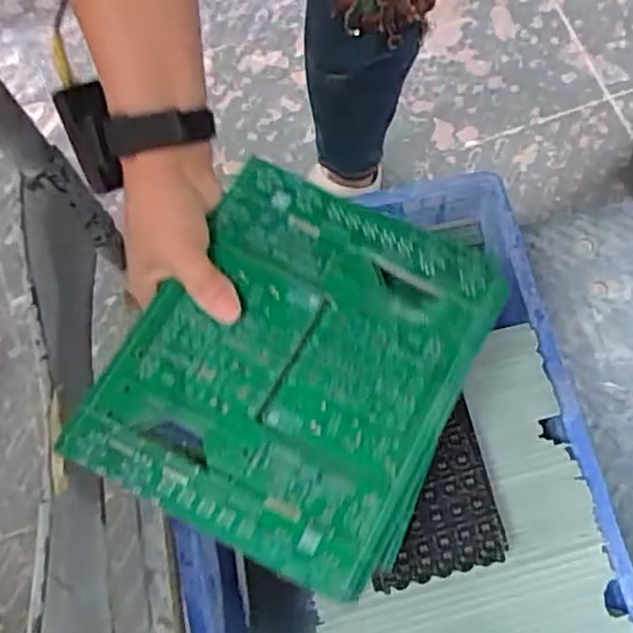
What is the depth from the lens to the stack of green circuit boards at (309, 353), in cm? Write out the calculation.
Opposite edges: (391, 217), (215, 540)
True size across the view ≈ 22.9 cm
Size in pixels = √((391 - 215)² + (540 - 217)²) = 368 px
Focal length ≈ 710 px
Distance from the camera = focal length · true size / size in pixels = 710 · 22.9 / 368 = 44.2 cm
